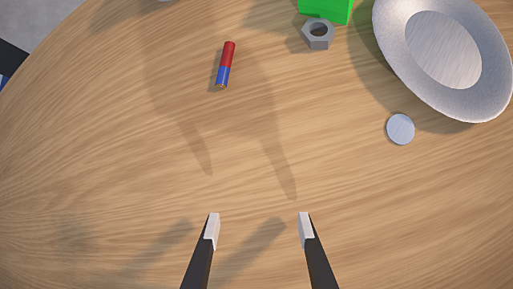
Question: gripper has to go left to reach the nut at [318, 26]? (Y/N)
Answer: N

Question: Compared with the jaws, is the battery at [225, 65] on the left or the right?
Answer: left

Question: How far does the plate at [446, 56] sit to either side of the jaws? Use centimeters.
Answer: 17.0 centimeters right

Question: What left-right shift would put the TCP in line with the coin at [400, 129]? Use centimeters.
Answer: 10.9 centimeters right

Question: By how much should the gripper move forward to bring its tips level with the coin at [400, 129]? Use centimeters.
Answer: roughly 2.7 centimeters

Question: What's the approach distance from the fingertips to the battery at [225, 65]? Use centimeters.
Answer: roughly 8.3 centimeters

